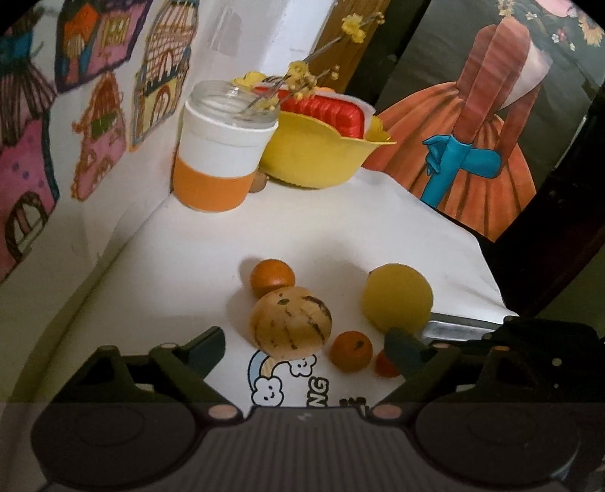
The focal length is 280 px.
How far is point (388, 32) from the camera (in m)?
0.46
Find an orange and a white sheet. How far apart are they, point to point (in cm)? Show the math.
Orange: at (272, 277), depth ≈ 19.6 cm
White sheet: at (182, 246), depth ≈ 20.8 cm
Gap across the image ≈ 7.8 cm
Depth gap = 20.8 - 19.6 = 1.2 cm
Straight-line distance = √(gap across the image² + depth gap²) = √(7.8² + 1.2²) = 7.9 cm
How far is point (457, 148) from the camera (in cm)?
62.1
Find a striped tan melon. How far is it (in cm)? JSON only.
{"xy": [291, 328], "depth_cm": 15.1}
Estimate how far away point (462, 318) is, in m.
0.26
